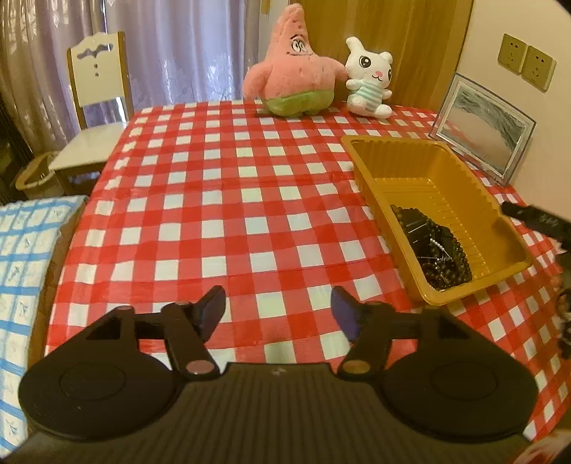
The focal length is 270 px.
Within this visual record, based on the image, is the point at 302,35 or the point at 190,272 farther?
the point at 302,35

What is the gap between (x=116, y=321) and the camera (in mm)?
79

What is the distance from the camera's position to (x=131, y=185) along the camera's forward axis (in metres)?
0.357

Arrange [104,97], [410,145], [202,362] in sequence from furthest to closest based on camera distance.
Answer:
[104,97] > [410,145] > [202,362]

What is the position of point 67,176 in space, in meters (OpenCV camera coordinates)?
(-1.095, -0.259, 1.041)

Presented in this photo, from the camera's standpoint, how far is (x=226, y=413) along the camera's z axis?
44 millimetres

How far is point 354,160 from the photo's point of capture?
0.327 m

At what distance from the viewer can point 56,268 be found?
56.8 centimetres

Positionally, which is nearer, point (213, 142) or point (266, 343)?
point (266, 343)

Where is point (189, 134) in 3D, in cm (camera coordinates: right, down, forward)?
(-16.7, -17.4, 46.1)

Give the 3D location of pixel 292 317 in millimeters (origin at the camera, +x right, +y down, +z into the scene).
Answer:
(14, 90, 252)

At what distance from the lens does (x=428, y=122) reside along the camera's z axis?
0.580m

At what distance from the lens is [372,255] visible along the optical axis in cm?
30.8

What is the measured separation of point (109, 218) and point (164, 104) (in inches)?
49.98

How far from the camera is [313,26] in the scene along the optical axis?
45.6 cm

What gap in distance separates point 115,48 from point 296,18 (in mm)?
1085

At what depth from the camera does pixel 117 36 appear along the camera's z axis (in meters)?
0.868

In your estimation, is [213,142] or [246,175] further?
[213,142]

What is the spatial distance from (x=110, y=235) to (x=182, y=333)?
0.955 ft

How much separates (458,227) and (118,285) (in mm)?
468

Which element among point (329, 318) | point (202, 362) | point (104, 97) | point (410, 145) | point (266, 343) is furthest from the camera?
point (104, 97)

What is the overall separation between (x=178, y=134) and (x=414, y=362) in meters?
0.507

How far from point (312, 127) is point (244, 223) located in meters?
0.281
